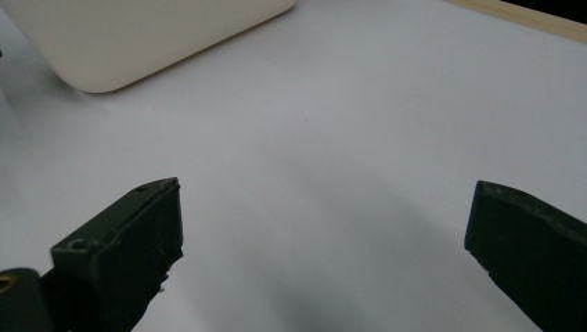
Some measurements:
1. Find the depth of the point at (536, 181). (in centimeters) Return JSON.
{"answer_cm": 17.7}
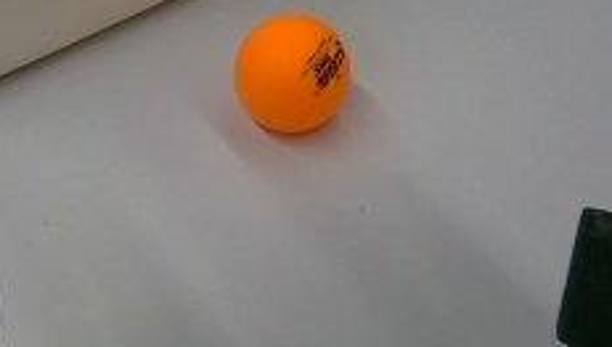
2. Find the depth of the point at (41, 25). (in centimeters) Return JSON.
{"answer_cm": 21.0}
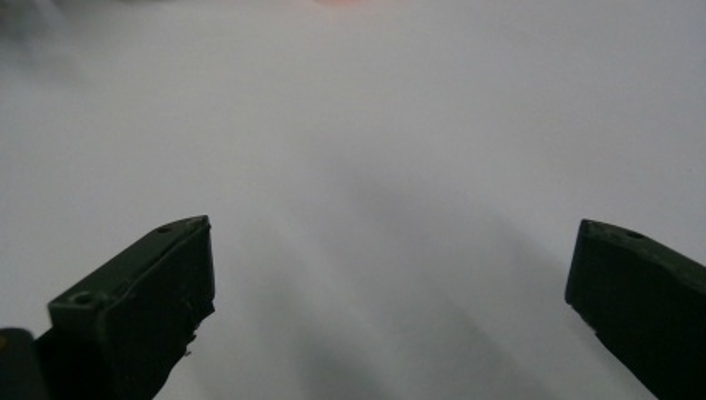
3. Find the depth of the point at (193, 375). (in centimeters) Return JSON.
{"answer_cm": 11.7}
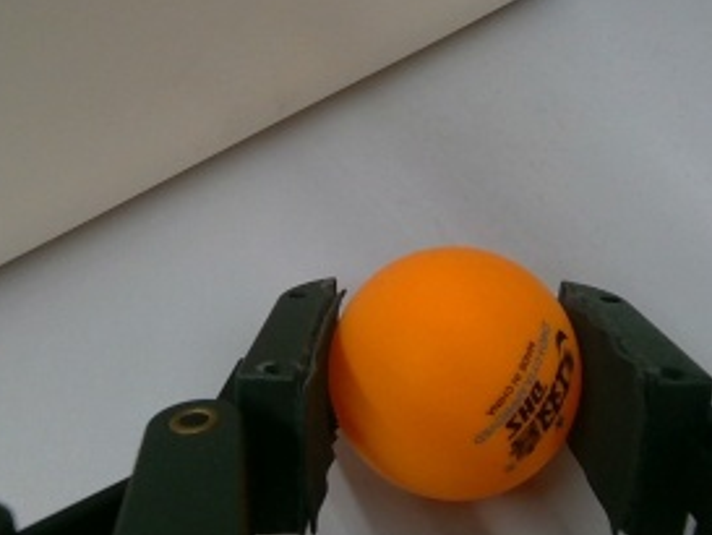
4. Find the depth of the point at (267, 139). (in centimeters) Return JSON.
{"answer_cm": 15.2}
